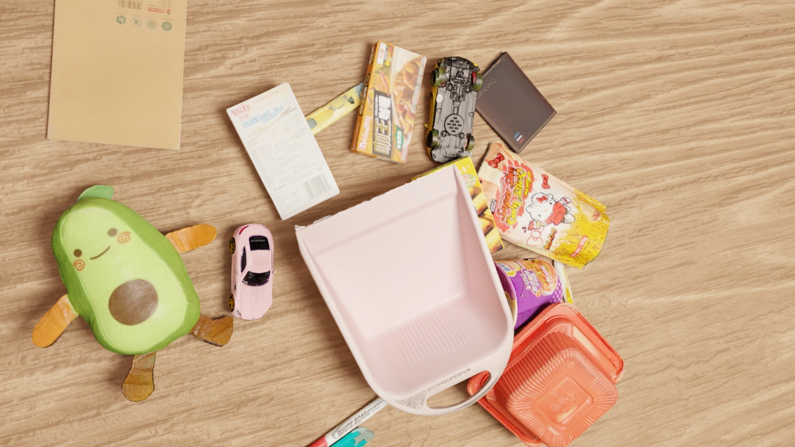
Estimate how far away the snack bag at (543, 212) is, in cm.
83.9
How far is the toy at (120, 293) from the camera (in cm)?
66.2
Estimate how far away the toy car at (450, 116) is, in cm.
80.3
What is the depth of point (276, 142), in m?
0.720
